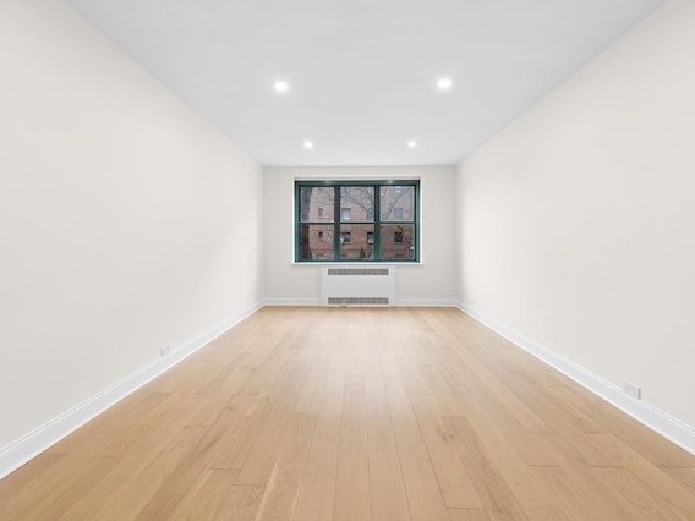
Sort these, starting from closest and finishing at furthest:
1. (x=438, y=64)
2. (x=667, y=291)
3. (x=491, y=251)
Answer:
(x=667, y=291), (x=438, y=64), (x=491, y=251)

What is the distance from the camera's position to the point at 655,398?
2114 millimetres

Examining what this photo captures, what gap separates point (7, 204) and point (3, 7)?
95cm

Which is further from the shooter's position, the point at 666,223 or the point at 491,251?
the point at 491,251

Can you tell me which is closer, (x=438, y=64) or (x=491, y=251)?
(x=438, y=64)

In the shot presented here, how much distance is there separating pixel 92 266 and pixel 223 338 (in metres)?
2.06

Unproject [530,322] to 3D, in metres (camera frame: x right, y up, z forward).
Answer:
(1.87, -0.63, 3.60)

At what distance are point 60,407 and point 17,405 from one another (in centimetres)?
28

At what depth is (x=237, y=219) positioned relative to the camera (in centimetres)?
495

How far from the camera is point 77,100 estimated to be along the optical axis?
2135 millimetres

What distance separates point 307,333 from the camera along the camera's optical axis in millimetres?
4362

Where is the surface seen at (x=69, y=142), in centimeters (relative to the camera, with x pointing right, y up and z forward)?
(-164, 70, 207)

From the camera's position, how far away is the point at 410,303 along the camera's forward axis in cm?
633

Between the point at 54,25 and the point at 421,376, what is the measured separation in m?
3.36

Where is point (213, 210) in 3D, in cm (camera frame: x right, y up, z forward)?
(-157, 58, 411)

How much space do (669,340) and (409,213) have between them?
189 inches

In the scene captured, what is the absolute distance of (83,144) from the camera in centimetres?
218

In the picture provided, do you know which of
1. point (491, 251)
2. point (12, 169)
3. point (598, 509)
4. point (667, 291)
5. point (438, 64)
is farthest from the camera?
point (491, 251)

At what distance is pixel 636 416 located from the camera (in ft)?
7.25

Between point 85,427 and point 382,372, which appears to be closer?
point 85,427

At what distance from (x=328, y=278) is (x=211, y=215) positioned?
270cm

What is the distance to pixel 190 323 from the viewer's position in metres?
3.52

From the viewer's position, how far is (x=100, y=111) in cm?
232
